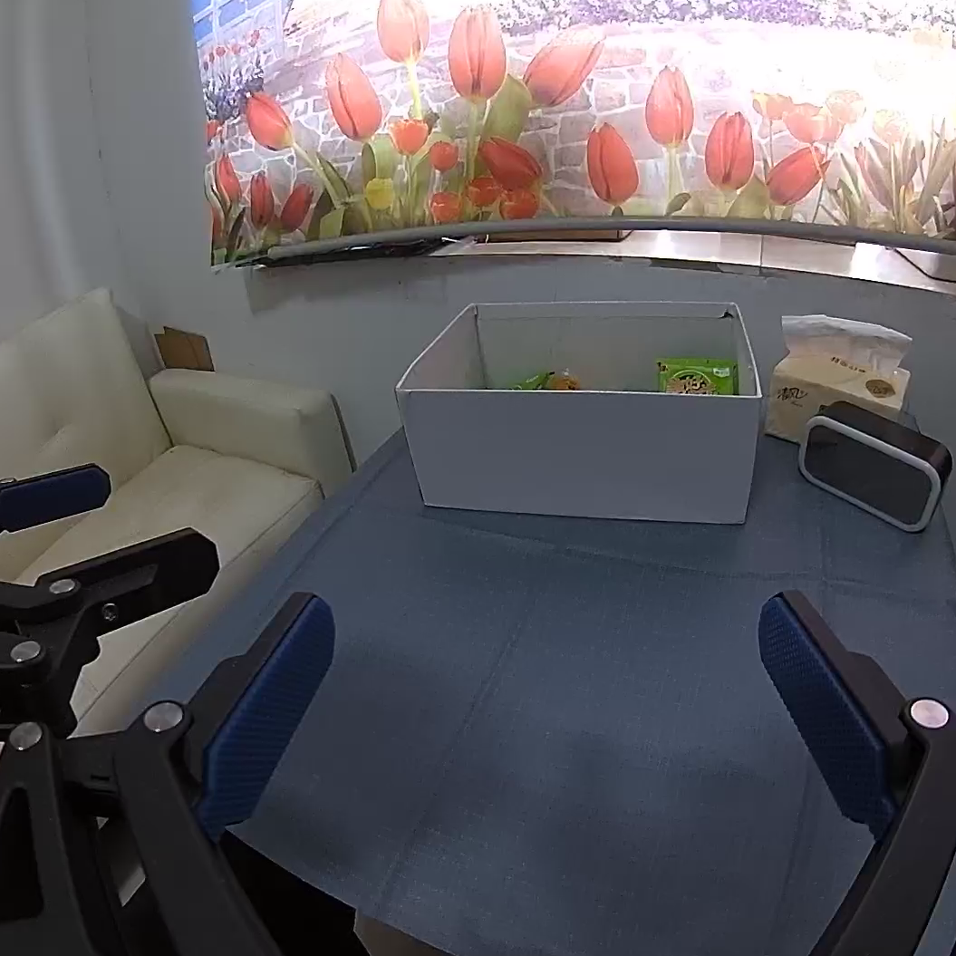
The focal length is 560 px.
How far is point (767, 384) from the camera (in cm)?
69.0
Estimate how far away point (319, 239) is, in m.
0.778
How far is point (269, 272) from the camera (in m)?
0.941
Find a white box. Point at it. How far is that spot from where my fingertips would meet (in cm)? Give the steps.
Where the fingertips would meet: pixel (545, 594), depth ≈ 12.9 cm
White box: pixel (613, 448), depth ≈ 42.2 cm
Forward = object depth - fingertip depth = 42.2 - 12.9 = 29.3 cm
Right of the fingertips ≈ 5.5 cm
Down from the fingertips ≈ -3.1 cm
Straight-line distance = sqrt(forward^2 + right^2 + down^2) = sqrt(29.3^2 + 5.5^2 + (-3.1)^2) = 30.0 cm
